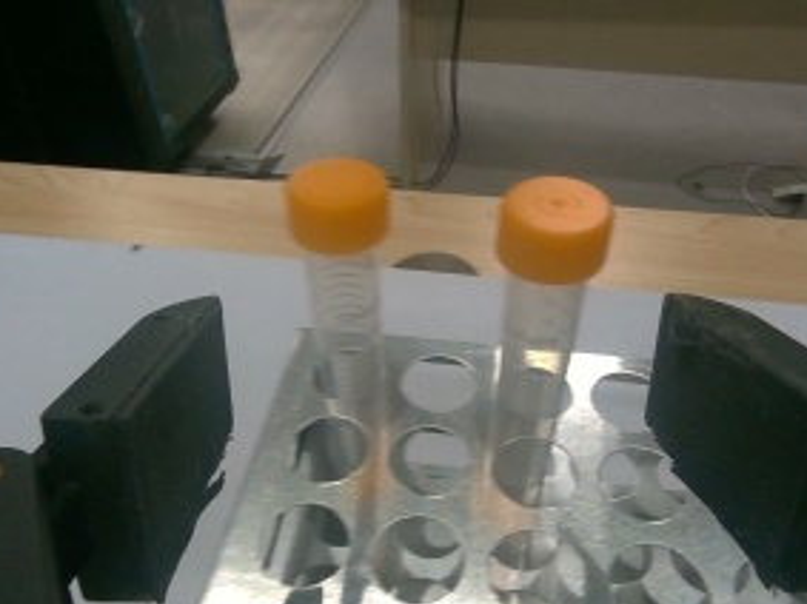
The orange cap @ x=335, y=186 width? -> 19 mm
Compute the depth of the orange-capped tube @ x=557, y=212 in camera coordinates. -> 113 mm
